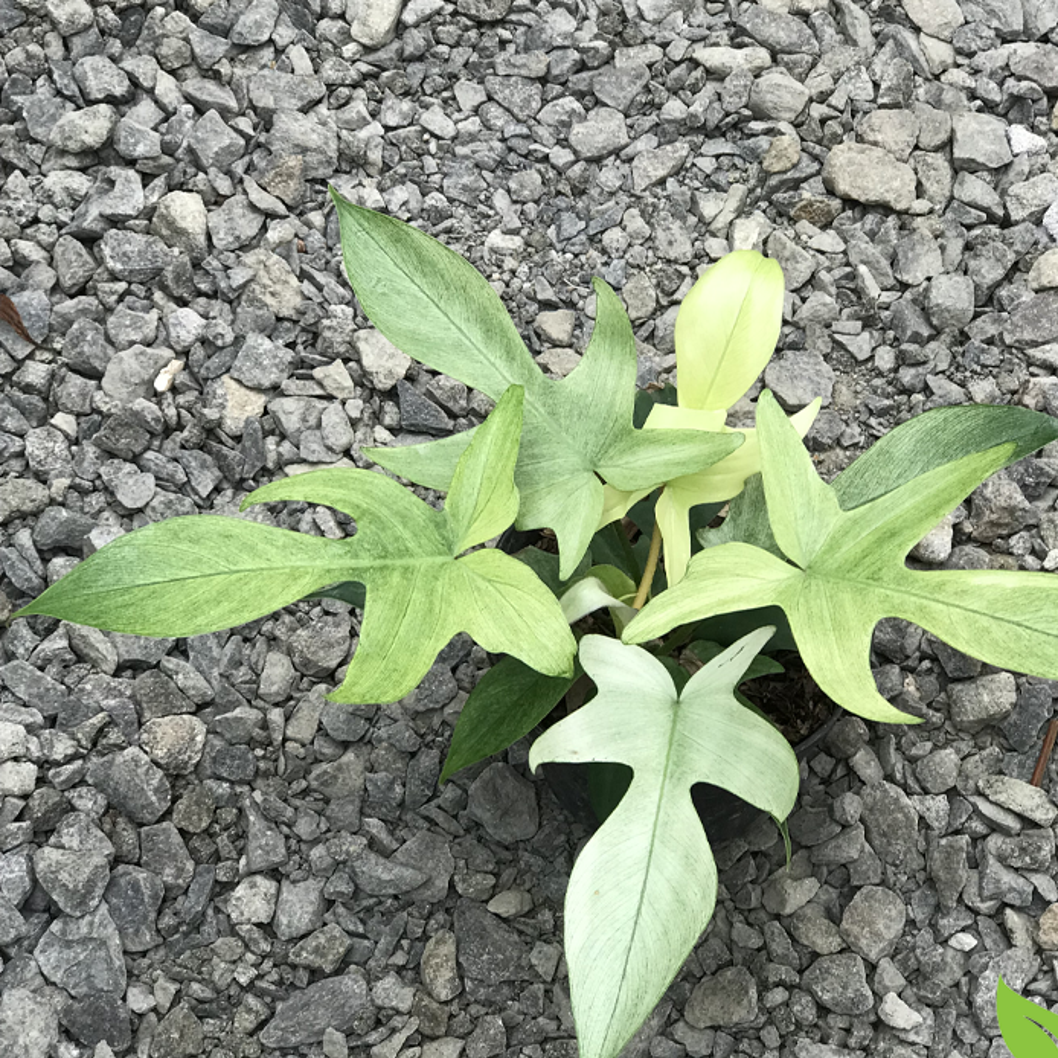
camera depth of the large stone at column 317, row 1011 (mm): 736
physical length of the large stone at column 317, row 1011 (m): 0.05
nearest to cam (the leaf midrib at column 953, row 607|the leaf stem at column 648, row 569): leaf midrib
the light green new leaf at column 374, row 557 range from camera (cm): 62
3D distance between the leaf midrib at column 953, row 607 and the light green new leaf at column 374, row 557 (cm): 19
